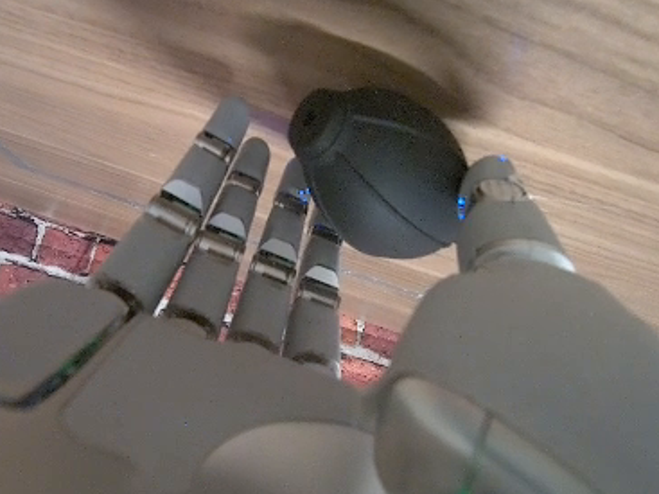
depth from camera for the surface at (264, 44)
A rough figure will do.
Maybe 14 cm.
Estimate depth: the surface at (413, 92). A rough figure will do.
Its depth is about 15 cm.
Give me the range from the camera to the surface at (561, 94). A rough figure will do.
Close to 13 cm.
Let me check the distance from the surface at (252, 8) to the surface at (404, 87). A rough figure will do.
Somewhere around 6 cm.
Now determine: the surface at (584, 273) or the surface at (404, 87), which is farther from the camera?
Farther: the surface at (584, 273)
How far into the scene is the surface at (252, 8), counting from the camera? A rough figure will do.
Approximately 13 cm.
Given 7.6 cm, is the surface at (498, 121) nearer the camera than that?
Nope
